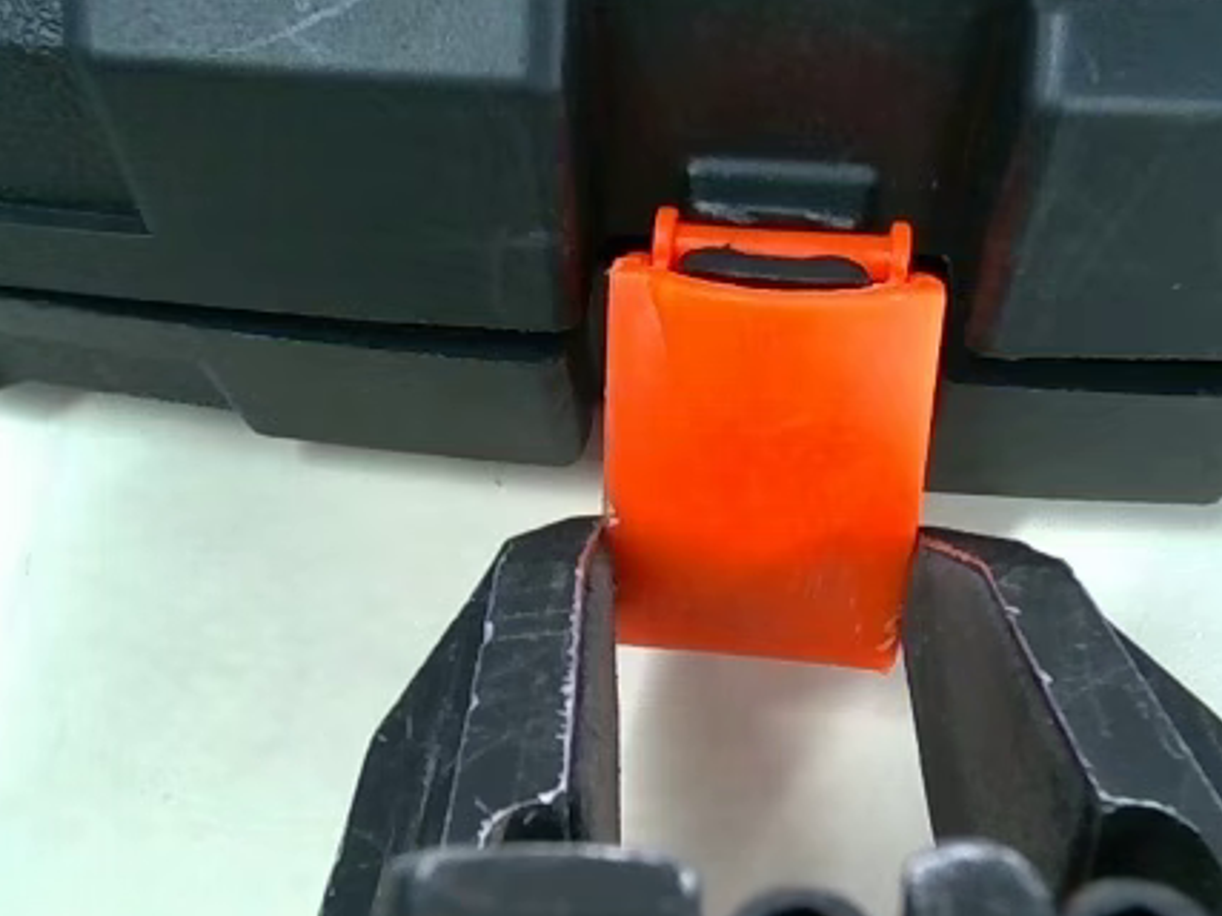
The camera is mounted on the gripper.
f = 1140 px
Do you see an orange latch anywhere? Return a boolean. True
